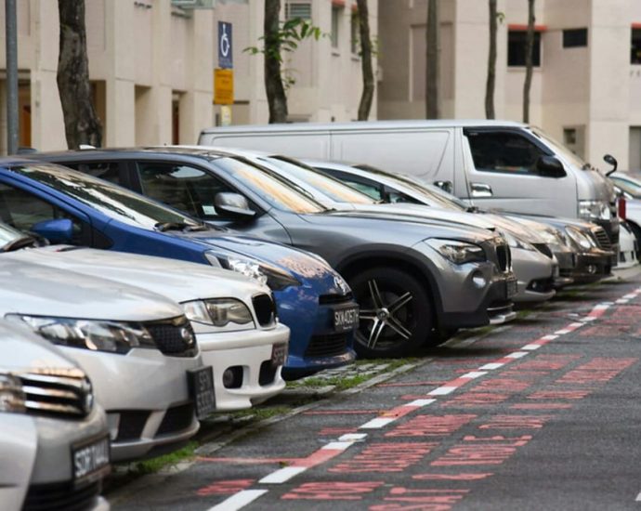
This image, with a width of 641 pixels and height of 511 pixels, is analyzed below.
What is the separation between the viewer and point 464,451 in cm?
961

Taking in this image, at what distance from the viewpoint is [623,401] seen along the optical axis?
11.7 meters

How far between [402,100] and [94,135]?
45907 mm

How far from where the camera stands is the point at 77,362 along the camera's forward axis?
734cm

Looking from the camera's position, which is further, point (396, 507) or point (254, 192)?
point (254, 192)

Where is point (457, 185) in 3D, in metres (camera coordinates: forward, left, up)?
(22.73, -1.70, 0.87)

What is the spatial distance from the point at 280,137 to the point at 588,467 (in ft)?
46.1

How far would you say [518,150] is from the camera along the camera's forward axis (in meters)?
23.0

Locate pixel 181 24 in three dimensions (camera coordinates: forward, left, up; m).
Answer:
(39.66, 3.01, 5.00)

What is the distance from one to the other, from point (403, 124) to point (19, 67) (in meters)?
11.1

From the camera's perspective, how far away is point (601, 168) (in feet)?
229

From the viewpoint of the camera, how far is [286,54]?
49.3 meters

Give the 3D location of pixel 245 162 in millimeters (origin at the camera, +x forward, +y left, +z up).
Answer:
(14422, 589, 735)

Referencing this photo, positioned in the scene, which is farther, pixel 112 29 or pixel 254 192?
pixel 112 29

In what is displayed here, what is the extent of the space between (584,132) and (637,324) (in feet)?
174

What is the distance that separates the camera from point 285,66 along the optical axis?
4928 centimetres

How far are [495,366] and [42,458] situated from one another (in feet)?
27.4

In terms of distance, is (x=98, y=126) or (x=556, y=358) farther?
(x=98, y=126)

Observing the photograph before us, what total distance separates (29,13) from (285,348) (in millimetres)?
22440

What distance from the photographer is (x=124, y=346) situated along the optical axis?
26.5 feet

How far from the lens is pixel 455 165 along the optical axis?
74.2 feet

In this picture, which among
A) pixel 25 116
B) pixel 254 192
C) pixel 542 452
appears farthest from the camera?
pixel 25 116

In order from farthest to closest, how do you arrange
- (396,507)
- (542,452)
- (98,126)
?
(98,126) > (542,452) > (396,507)
